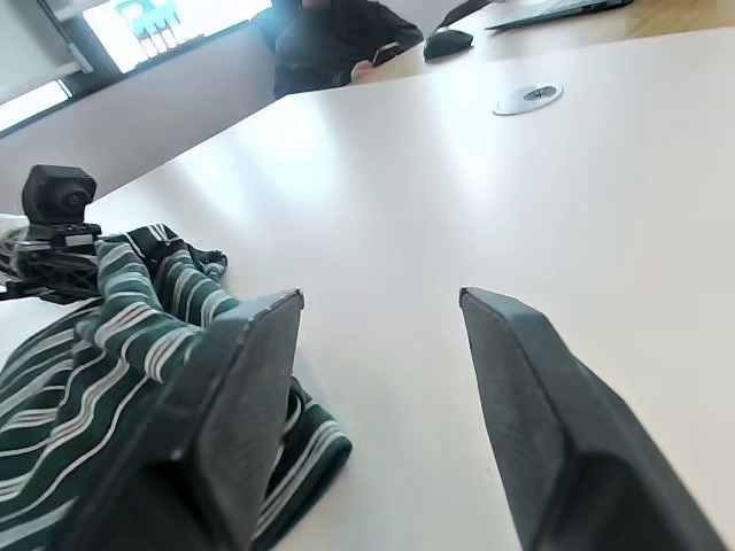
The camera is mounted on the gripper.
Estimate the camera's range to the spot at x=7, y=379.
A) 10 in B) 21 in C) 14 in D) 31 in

A)

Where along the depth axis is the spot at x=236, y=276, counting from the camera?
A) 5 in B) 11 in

B)

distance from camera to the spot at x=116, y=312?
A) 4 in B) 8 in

B)

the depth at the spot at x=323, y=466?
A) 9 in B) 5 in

B)

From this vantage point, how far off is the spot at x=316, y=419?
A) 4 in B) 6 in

B)

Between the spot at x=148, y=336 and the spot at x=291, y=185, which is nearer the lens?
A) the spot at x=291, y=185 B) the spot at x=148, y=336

B)

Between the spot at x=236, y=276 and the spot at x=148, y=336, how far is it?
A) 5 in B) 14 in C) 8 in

A)

